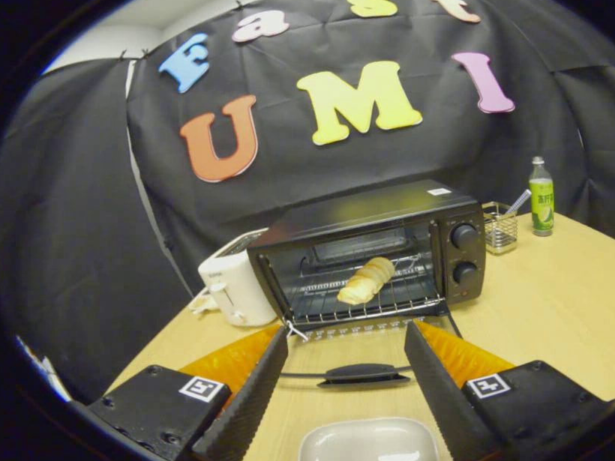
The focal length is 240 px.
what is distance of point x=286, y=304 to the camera 14.7in
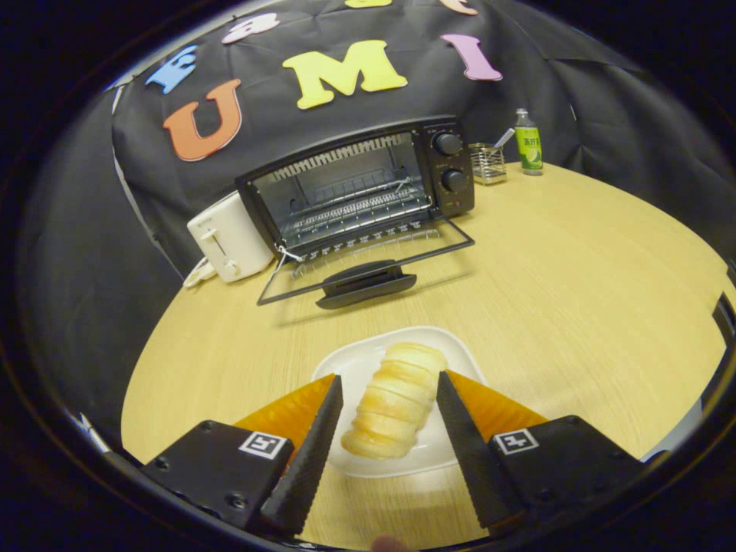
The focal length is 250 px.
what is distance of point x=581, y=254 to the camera 8.4in
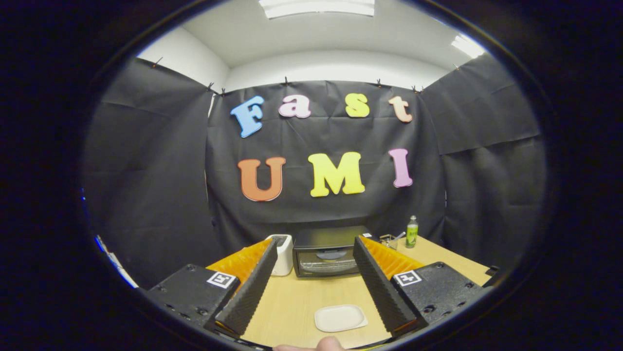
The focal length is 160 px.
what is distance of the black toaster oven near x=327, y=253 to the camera 19.8in
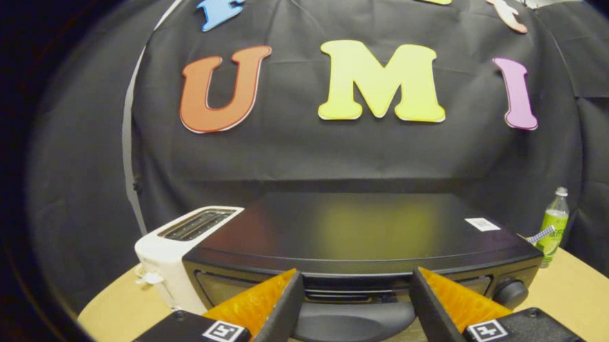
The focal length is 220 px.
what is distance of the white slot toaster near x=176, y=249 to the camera 8.9in
